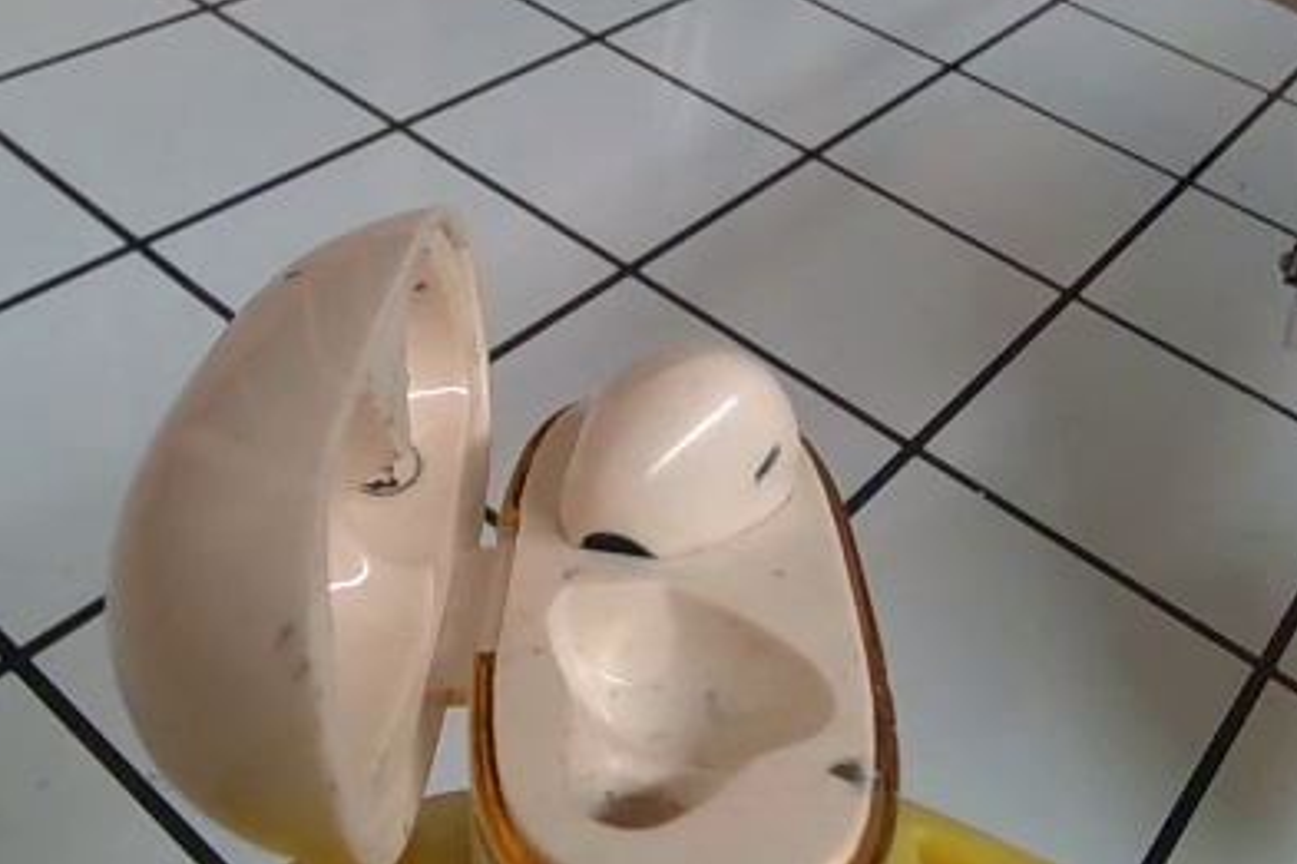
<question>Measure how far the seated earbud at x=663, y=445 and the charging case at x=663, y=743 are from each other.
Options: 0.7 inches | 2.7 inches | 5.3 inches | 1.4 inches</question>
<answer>0.7 inches</answer>
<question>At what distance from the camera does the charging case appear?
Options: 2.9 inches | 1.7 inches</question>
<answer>2.9 inches</answer>
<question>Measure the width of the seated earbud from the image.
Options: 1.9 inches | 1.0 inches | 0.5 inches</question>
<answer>0.5 inches</answer>
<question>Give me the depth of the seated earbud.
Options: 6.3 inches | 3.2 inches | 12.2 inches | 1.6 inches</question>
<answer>3.2 inches</answer>
